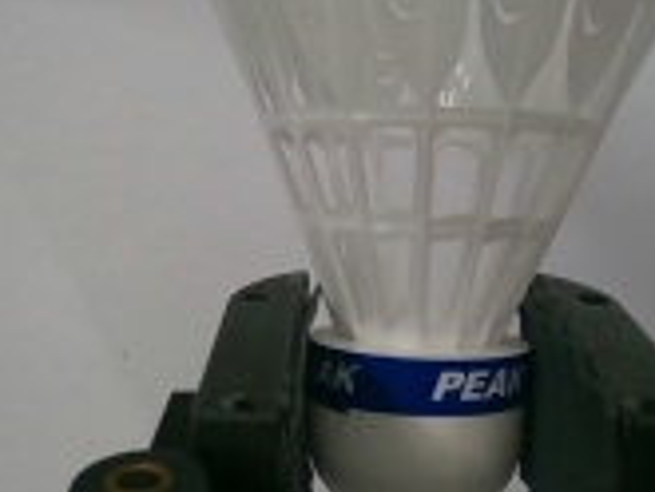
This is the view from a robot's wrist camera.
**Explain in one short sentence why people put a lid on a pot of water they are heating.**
A lid traps heat so the water boils faster.

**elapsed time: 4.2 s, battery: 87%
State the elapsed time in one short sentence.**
The elapsed time is 4.2 s.

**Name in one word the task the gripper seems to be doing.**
Grasping

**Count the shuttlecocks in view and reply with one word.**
One

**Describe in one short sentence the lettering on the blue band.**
The blue band has the word PEAK printed on it in white capital letters.

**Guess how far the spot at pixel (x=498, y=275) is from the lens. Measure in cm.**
The camera is 7.2 centimeters from the spot at pixel (x=498, y=275).

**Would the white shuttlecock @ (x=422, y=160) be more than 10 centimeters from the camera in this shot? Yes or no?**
no

